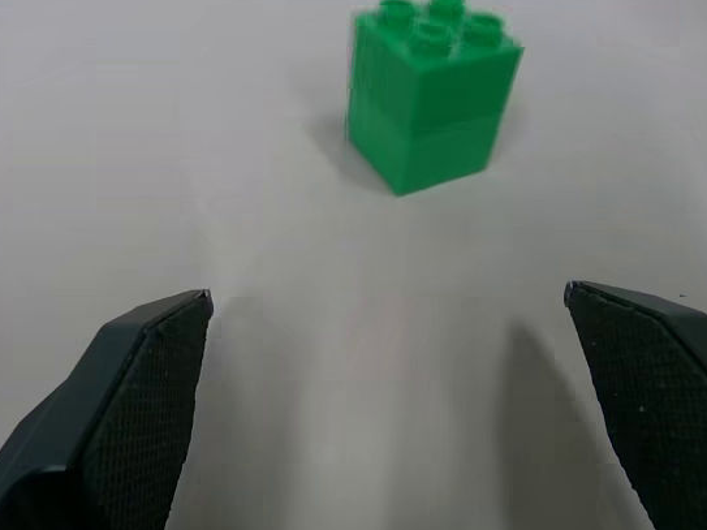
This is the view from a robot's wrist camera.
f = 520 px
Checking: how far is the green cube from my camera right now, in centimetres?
approx. 12.8 centimeters
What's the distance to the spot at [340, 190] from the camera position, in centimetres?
approx. 14.6 centimeters
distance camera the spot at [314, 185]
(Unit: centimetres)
approx. 14.7 centimeters
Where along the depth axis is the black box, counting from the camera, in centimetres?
No black box in view, so I can't say.
